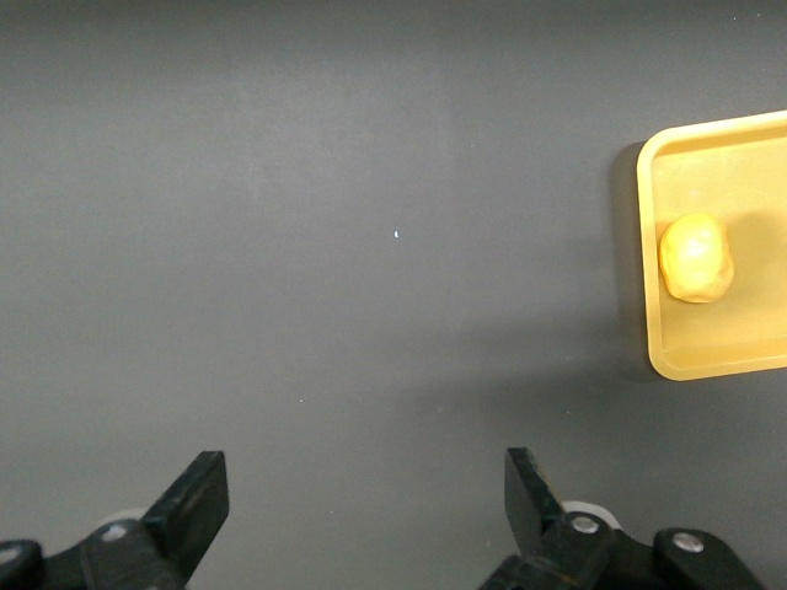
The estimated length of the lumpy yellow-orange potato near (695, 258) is 3.5in.
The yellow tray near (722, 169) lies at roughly 19.5in from the camera.
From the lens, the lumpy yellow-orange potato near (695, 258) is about 18.1in away.
